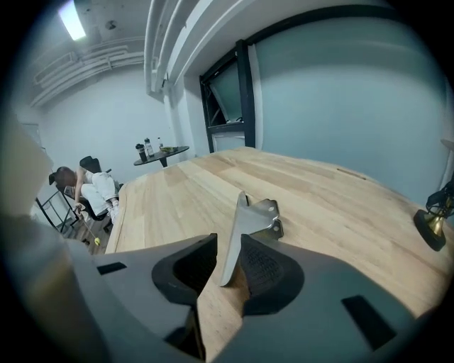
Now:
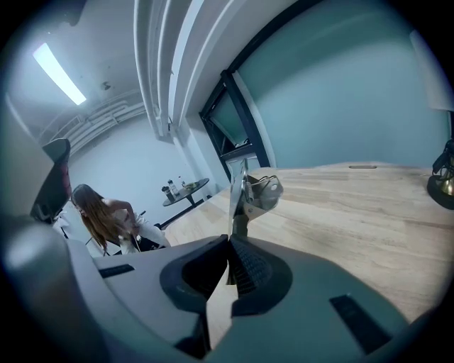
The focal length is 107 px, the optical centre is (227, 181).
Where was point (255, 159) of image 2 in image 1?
[242, 139]
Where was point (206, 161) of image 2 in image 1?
[191, 128]
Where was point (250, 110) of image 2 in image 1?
[252, 88]
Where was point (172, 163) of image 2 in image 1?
[156, 123]
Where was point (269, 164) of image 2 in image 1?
[254, 146]
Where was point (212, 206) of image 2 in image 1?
[177, 170]
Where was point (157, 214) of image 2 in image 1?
[129, 174]
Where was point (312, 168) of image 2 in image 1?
[297, 159]
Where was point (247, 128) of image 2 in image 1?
[243, 105]
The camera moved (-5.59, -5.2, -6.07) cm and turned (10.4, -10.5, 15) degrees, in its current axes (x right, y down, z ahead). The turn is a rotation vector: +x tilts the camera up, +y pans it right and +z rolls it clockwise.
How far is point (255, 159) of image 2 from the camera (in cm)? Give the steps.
Same point in image 1: (242, 139)
Lens distortion: small
Corrected for the turn = (242, 139) rotated by (-10.4, 10.5, -15) degrees = (252, 154)
Disparity in y = 154 - 159 = -5 px, too small to triangulate
Depth ≈ 137.5 cm
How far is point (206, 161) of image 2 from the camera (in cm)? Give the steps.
Same point in image 1: (191, 128)
Lens distortion: small
Corrected for the turn = (191, 128) rotated by (-10.4, 10.5, -15) degrees = (204, 159)
Disparity in x = 204 - 206 = -2 px, too small to triangulate
Depth ≈ 183.6 cm
